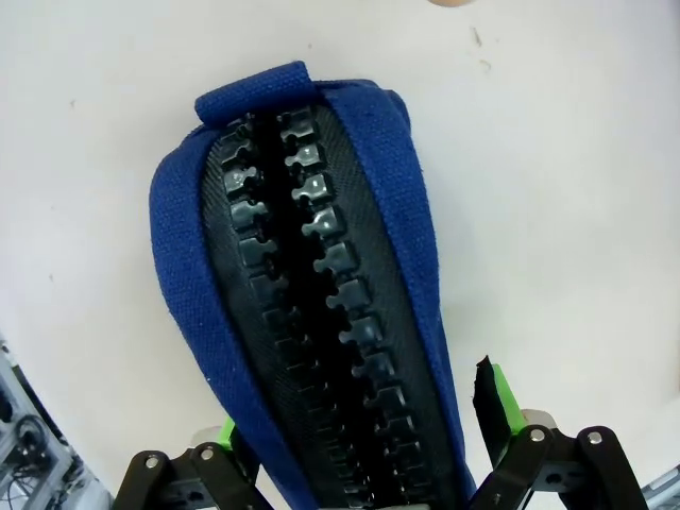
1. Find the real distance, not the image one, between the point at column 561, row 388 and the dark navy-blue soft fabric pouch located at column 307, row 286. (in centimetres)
21.2 cm
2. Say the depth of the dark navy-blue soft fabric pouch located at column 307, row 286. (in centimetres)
8.5 cm
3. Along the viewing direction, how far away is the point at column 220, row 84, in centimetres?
14.9 cm
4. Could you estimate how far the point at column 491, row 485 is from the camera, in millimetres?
72 mm
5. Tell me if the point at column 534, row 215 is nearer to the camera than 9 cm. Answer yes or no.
no
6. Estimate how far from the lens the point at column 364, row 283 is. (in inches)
3.2 in
